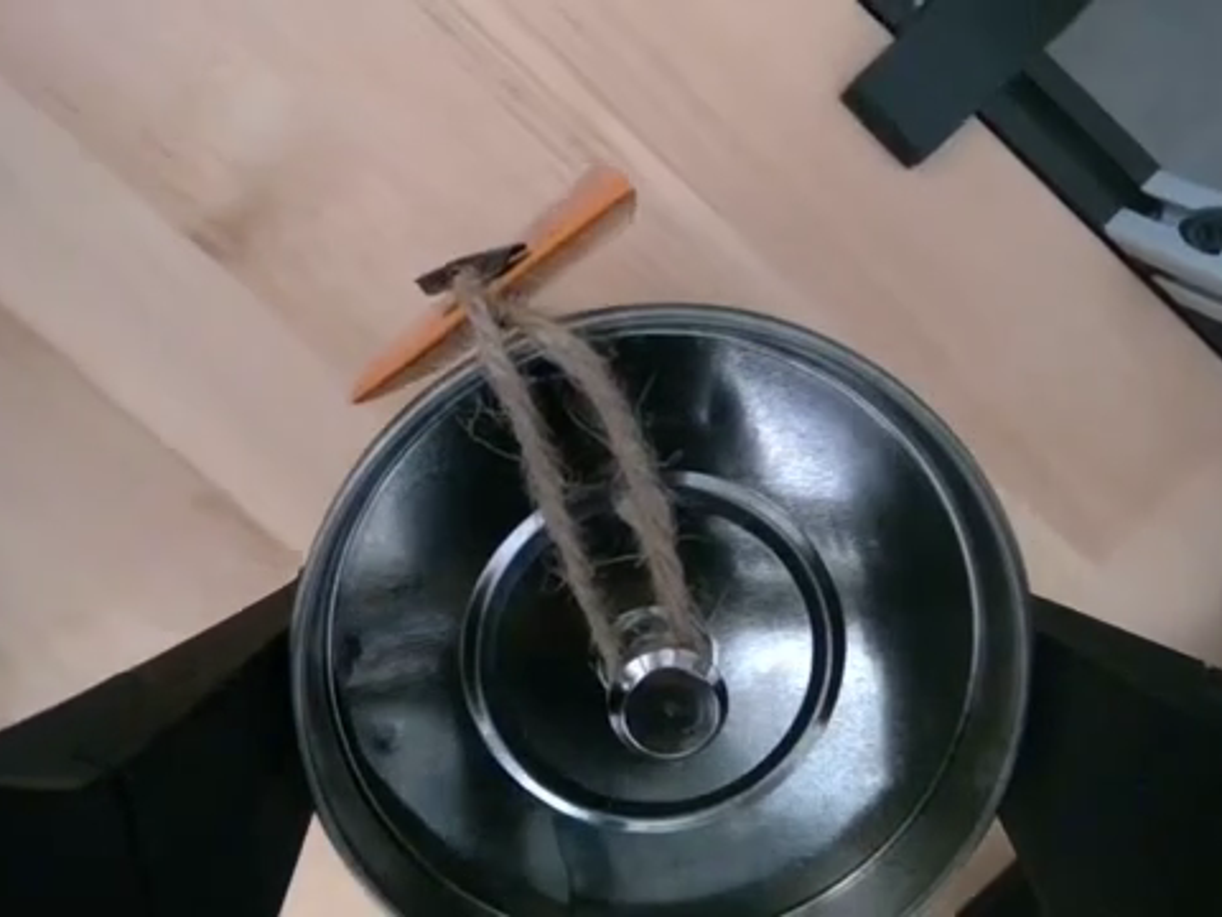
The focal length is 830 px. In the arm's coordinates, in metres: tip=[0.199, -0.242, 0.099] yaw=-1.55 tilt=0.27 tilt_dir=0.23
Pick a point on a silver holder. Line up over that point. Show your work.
Silver holder: pixel (658, 632)
Where the gripper would land: (650, 610)
Error right in the picture ≈ 0.000 m
Error up in the picture ≈ 0.005 m (measured parallel to the ground, though from here the point appears below the landing spot)
Picture right, in the arm's axes = (cos(yaw), sin(yaw)) = (cos(-1.55), sin(-1.55)) = (0.021, -1.000)
Picture up, in the arm's axes = (-sin(yaw), cos(yaw)) = (1.000, 0.021)
Move = error right · picture right + error up · picture up = 0.000 · (0.021, -1.000) + 0.005 · (1.000, 0.021) = (0.005, 0.000) m
Goal = tip + move = (0.199, -0.242) + (0.005, 0.000) = (0.204, -0.242) m
Distance to move = √(0.005² + 0.000²) = 0.005 m
Already lined up (within 0.02 m)? 0.005 < 0.02, so yes
